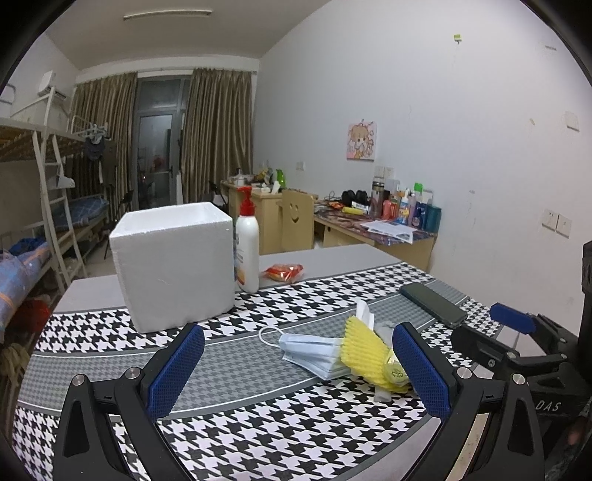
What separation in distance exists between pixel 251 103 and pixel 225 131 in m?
0.705

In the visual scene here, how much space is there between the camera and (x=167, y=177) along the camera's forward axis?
10.433 ft

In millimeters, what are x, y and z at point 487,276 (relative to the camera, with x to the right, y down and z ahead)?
(971, 99, 869)

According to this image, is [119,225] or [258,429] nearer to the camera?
[258,429]

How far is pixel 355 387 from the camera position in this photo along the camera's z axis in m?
0.241

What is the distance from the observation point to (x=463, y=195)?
94.3cm

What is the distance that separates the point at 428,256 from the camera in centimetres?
115.5

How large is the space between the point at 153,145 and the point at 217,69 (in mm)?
1678

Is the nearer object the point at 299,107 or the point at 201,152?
the point at 299,107

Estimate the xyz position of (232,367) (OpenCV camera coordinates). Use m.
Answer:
(-0.083, 0.141, 0.258)

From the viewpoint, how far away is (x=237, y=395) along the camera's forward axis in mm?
219

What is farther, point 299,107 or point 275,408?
point 299,107

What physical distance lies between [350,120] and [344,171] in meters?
0.441

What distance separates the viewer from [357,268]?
0.578m

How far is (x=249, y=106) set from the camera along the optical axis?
3.225 m

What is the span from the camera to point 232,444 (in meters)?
0.160

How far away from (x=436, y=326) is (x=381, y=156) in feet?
4.457
